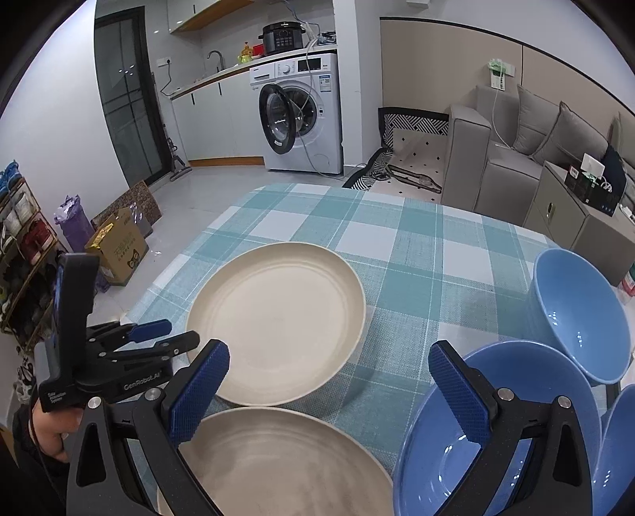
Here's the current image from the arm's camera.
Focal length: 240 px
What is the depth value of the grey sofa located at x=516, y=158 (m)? Approx. 0.922 m.
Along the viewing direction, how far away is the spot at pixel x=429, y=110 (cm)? Approx. 138.0 cm.
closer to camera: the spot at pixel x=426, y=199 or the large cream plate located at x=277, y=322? The large cream plate located at x=277, y=322.
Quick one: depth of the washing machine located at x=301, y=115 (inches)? Approx. 49.3 in.
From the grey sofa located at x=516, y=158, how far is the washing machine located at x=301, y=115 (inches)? Approx. 50.6 in.
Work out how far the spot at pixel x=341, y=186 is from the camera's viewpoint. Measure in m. Approx. 1.441 m.
